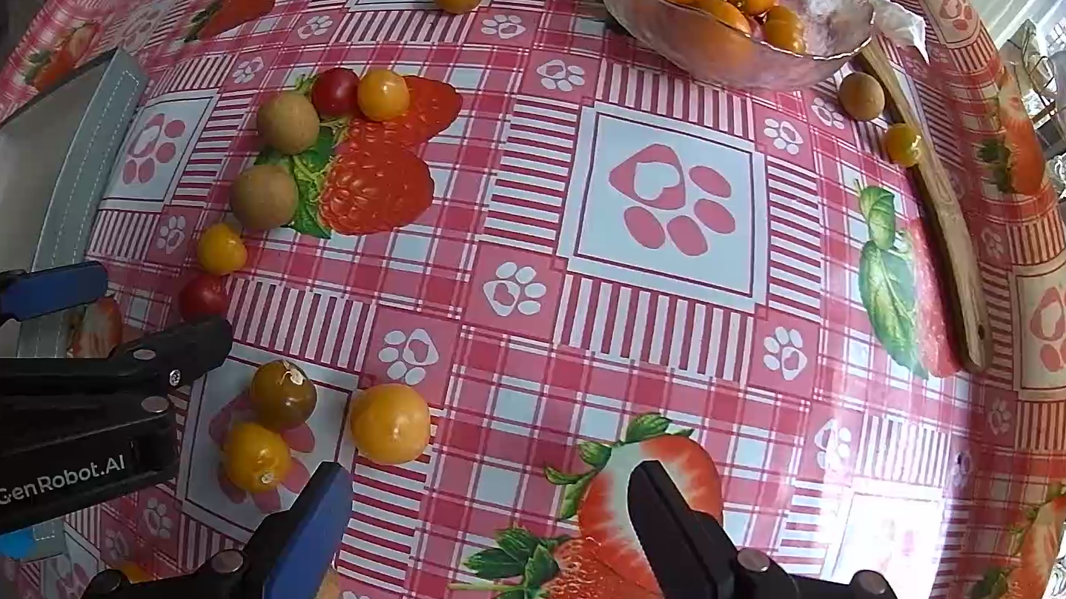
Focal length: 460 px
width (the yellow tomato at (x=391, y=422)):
2.5 centimeters.
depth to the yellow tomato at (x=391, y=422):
12.8 centimeters.
